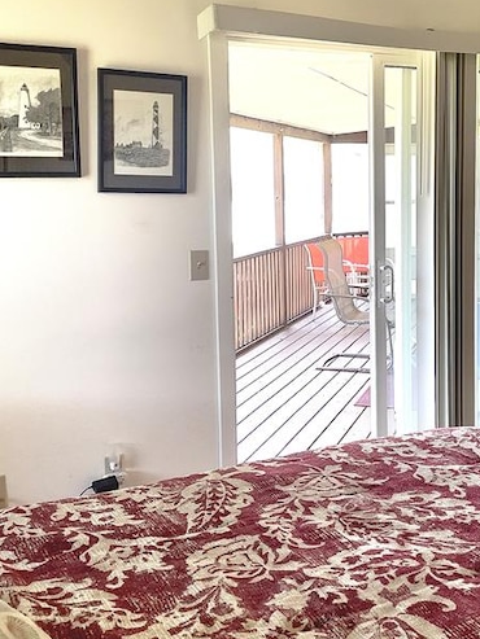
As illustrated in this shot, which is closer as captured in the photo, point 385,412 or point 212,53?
point 212,53

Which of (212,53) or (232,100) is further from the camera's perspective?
(232,100)

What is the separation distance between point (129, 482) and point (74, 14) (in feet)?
5.82

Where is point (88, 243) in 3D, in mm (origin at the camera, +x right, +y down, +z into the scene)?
(-563, -289, 2823)

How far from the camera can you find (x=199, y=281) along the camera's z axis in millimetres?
3003

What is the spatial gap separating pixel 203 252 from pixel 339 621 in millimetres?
1886

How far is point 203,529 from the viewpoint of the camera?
170 centimetres

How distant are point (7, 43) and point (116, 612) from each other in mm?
2009

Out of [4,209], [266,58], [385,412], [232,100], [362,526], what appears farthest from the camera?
[232,100]

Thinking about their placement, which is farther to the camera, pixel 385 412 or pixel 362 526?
pixel 385 412

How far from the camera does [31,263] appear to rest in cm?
275

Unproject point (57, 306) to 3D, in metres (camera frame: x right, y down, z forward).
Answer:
(-0.67, -0.05, 2.81)

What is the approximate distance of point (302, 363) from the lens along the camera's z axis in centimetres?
646

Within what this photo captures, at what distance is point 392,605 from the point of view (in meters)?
1.34

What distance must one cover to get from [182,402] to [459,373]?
1.34 metres

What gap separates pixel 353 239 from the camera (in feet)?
29.9

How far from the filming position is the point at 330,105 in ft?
23.2

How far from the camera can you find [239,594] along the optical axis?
142cm

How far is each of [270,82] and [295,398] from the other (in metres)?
2.48

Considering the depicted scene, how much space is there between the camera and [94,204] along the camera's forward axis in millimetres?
2810

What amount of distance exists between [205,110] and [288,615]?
209 cm

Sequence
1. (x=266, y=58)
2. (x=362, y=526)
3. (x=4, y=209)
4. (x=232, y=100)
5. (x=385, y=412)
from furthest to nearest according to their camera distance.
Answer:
(x=232, y=100), (x=266, y=58), (x=385, y=412), (x=4, y=209), (x=362, y=526)

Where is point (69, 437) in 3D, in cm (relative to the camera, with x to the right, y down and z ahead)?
(-63, 44, 288)
